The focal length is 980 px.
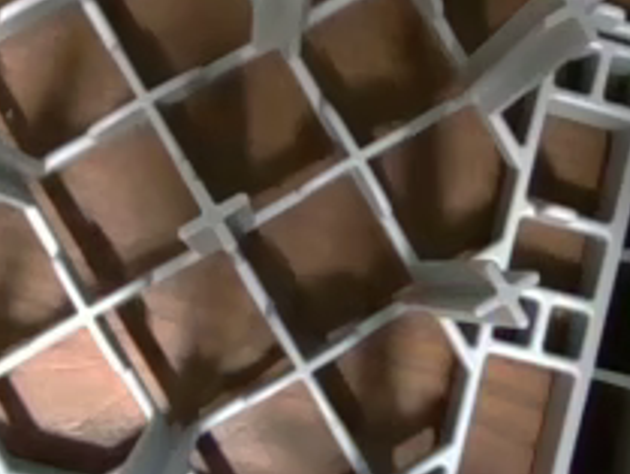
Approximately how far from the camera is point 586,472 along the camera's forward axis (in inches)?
9.88

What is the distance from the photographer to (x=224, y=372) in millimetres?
259

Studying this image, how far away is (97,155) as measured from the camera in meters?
0.258

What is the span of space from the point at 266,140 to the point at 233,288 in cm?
4.0

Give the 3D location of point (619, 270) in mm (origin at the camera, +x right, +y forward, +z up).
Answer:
(80, 254, -9)

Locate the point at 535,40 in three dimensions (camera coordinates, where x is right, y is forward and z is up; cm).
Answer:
(4.2, 18.6, 3.7)

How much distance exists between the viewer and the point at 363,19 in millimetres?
261

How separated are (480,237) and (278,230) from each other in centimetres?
5.4

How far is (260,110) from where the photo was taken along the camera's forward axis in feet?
0.851

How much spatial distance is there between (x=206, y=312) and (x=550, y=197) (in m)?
0.097

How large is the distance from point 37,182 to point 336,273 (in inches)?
3.18

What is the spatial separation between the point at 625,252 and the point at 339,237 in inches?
2.92

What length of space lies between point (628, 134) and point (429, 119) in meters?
0.053

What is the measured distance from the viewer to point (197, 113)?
0.849ft

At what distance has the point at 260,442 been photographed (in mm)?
259

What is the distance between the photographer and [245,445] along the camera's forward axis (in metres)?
0.258

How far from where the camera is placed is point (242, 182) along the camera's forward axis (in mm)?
259

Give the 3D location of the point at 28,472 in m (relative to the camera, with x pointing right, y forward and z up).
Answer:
(-0.071, 0.245, -0.058)
